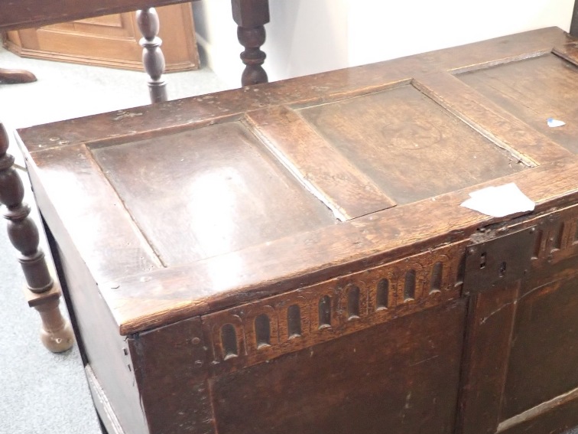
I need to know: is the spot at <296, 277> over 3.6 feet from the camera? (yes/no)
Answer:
Yes.
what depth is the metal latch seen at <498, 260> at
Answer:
Approx. 5.8 feet.
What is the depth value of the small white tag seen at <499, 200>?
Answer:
Approx. 5.8 feet.
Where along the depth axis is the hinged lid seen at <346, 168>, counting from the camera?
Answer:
Approx. 6.0 feet.
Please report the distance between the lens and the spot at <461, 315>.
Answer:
Approx. 6.0 feet.
